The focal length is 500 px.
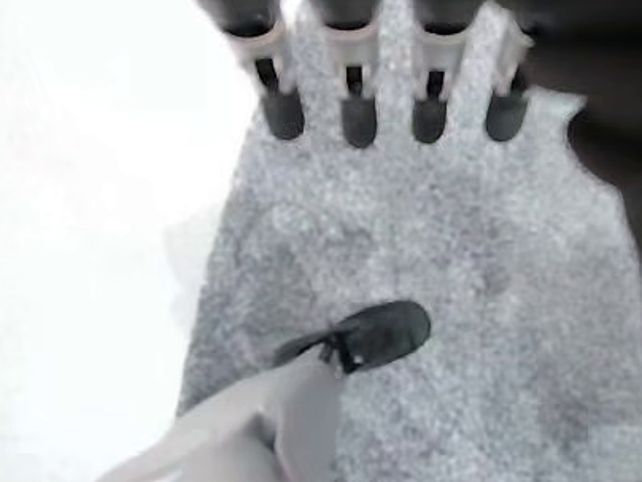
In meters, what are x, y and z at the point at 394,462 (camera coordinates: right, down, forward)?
(0.089, 0.263, 0.582)

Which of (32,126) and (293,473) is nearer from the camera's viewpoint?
(293,473)

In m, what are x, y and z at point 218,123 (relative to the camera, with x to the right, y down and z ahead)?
(-0.123, -0.145, 0.650)

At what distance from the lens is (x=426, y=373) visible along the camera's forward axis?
0.588 m

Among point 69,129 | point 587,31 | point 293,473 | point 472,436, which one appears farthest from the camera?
point 69,129

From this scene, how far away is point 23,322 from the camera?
652 mm

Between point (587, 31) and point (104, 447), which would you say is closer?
point (587, 31)

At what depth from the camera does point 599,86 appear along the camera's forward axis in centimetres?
8.6

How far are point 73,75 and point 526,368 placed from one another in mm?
664

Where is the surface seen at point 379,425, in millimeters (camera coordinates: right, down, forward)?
(71, 221, 588)

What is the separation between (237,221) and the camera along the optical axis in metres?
0.629

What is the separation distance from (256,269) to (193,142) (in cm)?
17.8

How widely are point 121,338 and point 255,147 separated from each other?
278 mm

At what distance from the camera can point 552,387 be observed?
0.574 meters

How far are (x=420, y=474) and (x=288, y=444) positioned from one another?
0.344 m

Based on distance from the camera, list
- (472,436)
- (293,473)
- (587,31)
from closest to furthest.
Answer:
(587,31), (293,473), (472,436)

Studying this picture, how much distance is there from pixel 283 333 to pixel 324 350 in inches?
3.61

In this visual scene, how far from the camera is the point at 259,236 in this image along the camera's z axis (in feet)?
2.049

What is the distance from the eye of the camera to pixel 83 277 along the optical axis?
65.0 centimetres

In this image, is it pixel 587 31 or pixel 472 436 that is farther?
pixel 472 436

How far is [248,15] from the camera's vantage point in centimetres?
15.8

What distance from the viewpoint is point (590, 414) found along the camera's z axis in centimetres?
56.7

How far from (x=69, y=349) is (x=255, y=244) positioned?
249 millimetres
